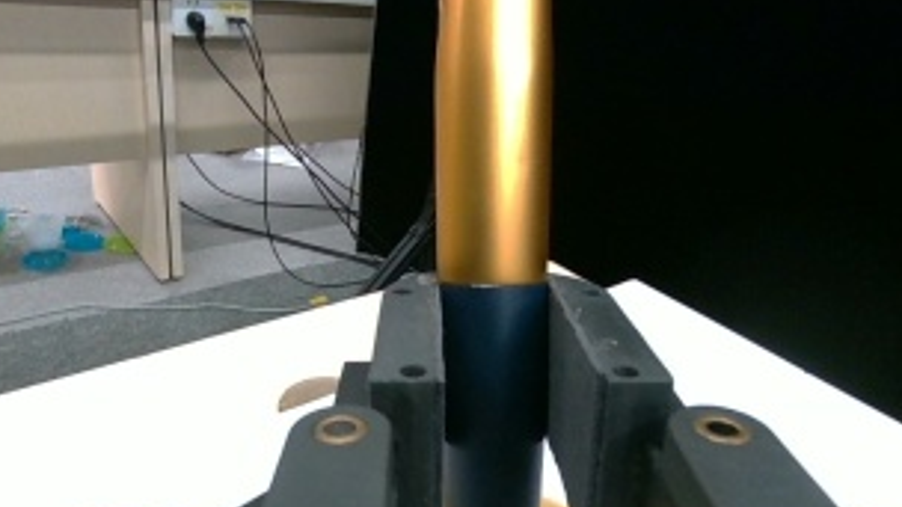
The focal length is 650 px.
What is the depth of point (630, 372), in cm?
7.3
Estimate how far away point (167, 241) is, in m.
1.630
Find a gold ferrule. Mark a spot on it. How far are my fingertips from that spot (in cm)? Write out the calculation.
Where the fingertips would meet: at (494, 327), depth ≈ 11.4 cm
Gold ferrule: at (494, 66), depth ≈ 8.3 cm
Ahead = object depth - fingertip depth = 8.3 - 11.4 = -3.1 cm
Right of the fingertips ≈ -0.3 cm
Down from the fingertips ≈ -3.6 cm
Distance = √(ahead² + right² + down²) = √((-3.1)² + (-0.3)² + (-3.6)²) = 4.8 cm
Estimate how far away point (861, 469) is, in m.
0.324
